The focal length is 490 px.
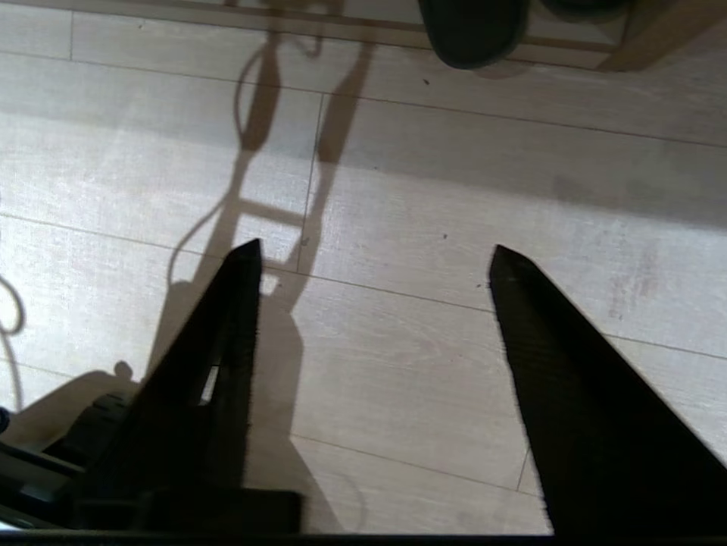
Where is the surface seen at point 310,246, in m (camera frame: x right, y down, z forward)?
(-0.060, -0.030, 0.545)

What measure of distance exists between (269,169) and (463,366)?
0.30 metres

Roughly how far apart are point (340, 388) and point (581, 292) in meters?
0.28

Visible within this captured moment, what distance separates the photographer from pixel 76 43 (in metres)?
0.55

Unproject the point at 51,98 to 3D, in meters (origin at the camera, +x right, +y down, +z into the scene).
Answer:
(-0.372, -0.208, 0.564)

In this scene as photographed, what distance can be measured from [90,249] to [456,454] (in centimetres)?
50.2

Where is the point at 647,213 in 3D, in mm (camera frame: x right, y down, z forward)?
(275, -58, 484)

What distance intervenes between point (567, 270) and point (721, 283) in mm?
140

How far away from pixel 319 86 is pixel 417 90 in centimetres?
10.3

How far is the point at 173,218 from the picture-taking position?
1.854 ft

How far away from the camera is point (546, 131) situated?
48.6 cm

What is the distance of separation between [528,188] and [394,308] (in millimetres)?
186

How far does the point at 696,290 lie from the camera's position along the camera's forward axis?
0.49 metres

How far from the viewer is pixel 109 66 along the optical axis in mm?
546

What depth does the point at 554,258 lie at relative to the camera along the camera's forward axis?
1.656 ft

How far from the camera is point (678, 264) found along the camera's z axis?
48.7 cm

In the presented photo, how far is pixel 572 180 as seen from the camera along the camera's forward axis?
0.49 m

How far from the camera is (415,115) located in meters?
0.50
